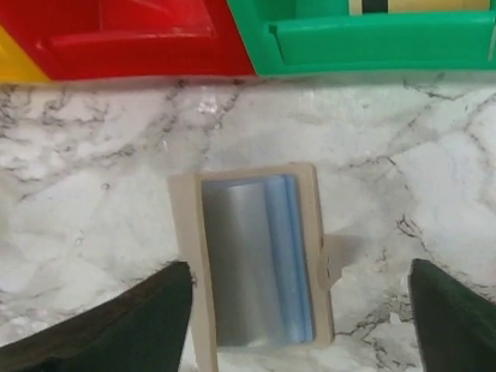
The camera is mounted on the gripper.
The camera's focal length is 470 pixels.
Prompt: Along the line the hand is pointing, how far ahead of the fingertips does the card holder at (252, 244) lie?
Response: 0.075m

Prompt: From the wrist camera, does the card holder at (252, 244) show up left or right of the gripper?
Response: Left

